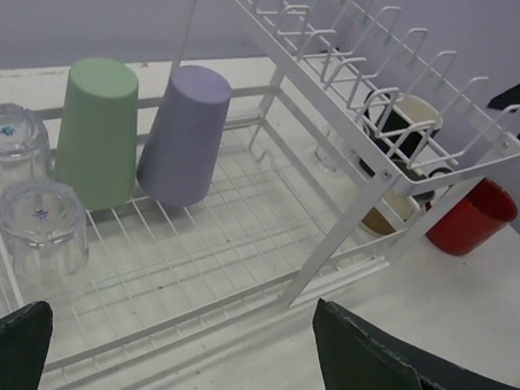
(1) In the photo, does the red mug lie right or left of the lavender tumbler at (181, 147)?
Solution: Right.
(2) Is the dish rack at (277, 239) to the left or right of the lavender tumbler at (181, 147) in the image?
Solution: Right.
(3) Which way should someone move the green tumbler at (98, 135) so it appears centred left-to-right in the photo, with the camera unchanged?
Solution: Right.
(4) quick one: in the image, would the green tumbler at (98, 135) go down or up to get to the dish rack at (277, 239)?
Solution: Down.
(5) Is the lavender tumbler at (181, 147) too wide for gripper fingers that max out at 40 millimetres? Return a boolean.
Solution: True
(6) in the picture, is the green tumbler at (98, 135) down or up relative to the red mug?
Solution: Up.
(7) Is the green tumbler at (98, 135) too wide to fit between the fingers when they open to 100 millimetres? Return a boolean.
Solution: False
(8) Depth relative to the camera, the red mug vs the green tumbler at (98, 135): closer or farther?
Solution: Farther.
